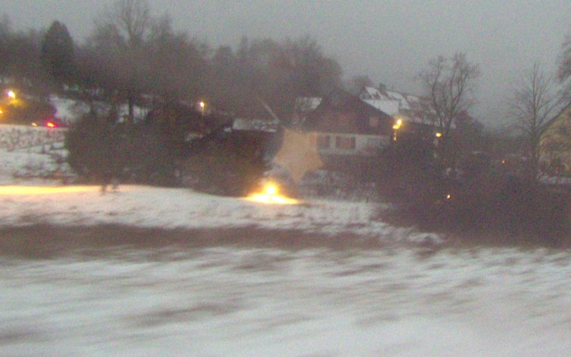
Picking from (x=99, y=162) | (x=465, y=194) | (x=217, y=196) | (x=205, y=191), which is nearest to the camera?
(x=465, y=194)

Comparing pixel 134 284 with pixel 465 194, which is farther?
pixel 465 194

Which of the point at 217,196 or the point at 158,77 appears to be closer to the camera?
the point at 217,196

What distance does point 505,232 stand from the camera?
2861 centimetres

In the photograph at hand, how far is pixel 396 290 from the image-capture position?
877 centimetres

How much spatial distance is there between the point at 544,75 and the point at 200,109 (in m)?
34.9

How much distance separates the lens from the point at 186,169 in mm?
49542

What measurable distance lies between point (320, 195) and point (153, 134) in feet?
53.2

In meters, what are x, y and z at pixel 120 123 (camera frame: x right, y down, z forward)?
(-14.79, -4.78, 56.29)

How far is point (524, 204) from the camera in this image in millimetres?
30619

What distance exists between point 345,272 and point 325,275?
0.41 metres

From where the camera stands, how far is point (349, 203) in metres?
57.9

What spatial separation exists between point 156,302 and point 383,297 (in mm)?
3028

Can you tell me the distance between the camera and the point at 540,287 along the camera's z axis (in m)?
9.18

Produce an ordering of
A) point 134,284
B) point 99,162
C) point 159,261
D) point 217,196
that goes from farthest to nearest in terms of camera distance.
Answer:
point 99,162 > point 217,196 > point 159,261 > point 134,284

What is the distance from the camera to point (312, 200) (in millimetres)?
56034

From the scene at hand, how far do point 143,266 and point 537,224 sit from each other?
22027 mm

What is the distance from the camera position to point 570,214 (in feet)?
101

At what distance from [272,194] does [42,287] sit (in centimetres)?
4718

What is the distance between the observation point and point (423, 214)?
39.2 metres

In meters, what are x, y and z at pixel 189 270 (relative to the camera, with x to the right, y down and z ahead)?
(-1.67, 1.55, 10.74)

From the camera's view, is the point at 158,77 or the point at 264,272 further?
the point at 158,77

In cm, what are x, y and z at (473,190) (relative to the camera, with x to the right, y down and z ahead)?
(1009, 64, 3225)
